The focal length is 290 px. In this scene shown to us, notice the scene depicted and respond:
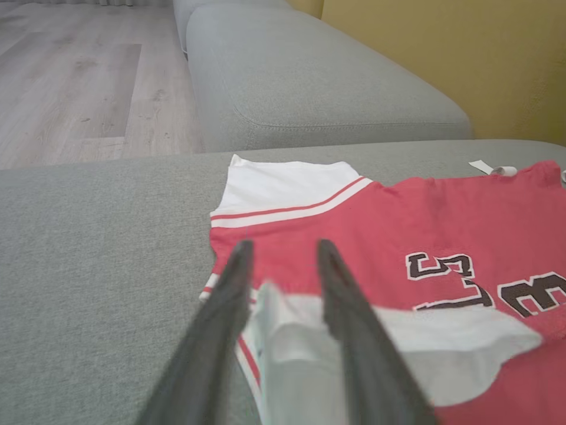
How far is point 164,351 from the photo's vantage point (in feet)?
0.52

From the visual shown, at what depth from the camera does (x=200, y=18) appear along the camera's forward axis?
1.07m

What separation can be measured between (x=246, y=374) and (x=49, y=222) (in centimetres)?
19.9

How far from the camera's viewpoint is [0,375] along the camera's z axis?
0.14m

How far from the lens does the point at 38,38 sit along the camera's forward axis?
180.3 cm

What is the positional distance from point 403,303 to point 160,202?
0.21 metres

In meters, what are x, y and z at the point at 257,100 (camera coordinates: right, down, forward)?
(-0.047, -0.204, 0.533)

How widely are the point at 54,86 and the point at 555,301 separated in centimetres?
177.1

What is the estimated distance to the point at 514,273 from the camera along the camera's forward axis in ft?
0.74

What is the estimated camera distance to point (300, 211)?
9.93 inches

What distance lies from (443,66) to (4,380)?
959 millimetres

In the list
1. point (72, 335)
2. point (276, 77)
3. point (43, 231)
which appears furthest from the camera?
point (276, 77)

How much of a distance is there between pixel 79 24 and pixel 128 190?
2695 mm

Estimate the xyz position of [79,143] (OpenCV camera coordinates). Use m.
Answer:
(-0.697, -0.236, 0.976)

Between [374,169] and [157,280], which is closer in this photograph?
[157,280]

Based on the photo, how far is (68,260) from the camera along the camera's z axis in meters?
0.20

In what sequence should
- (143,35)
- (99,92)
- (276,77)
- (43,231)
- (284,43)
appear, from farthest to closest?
(143,35) → (99,92) → (284,43) → (276,77) → (43,231)

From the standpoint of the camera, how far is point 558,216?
0.29 metres

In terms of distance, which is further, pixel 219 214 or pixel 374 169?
pixel 374 169

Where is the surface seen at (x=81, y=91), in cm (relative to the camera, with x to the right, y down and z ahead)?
(-90.0, -54.3, 127.8)

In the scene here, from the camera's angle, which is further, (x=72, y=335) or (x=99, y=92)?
(x=99, y=92)

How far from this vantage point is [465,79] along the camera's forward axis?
697mm

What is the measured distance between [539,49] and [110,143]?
3.915 ft
